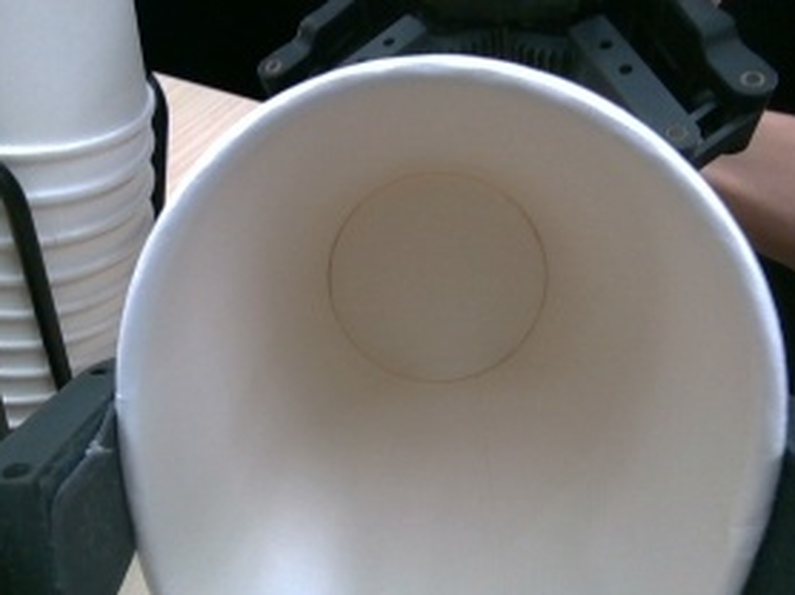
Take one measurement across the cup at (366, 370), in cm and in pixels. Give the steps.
True size ~ 7.5 cm
Opposite edges: (118, 370), (784, 370)
Apparent size = 784 - 118 = 666 px
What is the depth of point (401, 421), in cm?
15.4
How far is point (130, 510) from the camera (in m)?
0.079
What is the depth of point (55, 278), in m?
0.195
